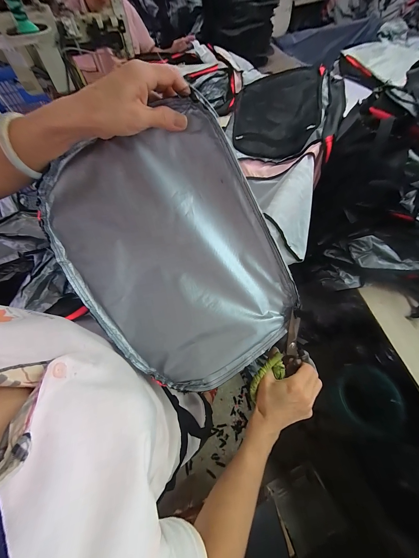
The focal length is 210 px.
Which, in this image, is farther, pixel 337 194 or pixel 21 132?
pixel 337 194

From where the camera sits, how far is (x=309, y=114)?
715 mm

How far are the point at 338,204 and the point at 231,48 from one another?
1312 mm

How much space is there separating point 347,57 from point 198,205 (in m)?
1.574

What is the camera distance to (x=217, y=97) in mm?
1099

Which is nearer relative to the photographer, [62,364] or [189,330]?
[62,364]

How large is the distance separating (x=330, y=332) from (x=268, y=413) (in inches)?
34.89

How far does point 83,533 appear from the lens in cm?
12.8

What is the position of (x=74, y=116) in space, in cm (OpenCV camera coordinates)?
(-14.2, -17.2, 21.9)

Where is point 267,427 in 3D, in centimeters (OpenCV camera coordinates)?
(8.8, 22.5, 31.5)

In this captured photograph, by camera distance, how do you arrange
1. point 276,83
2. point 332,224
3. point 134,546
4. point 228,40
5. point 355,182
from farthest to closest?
point 228,40 > point 276,83 > point 332,224 > point 355,182 > point 134,546

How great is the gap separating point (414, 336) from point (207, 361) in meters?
0.640

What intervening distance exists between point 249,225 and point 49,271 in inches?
26.58

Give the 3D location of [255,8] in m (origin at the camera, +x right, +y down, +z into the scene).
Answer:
(0.256, -1.507, 1.160)

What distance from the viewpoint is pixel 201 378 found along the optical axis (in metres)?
0.318

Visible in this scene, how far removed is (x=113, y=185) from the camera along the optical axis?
281 mm

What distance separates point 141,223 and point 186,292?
0.120 meters

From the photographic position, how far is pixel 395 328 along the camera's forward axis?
605mm

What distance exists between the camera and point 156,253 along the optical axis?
308mm

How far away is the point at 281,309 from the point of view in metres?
0.327

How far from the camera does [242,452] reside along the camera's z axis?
1.010ft

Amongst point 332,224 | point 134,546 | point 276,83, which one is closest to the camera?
point 134,546
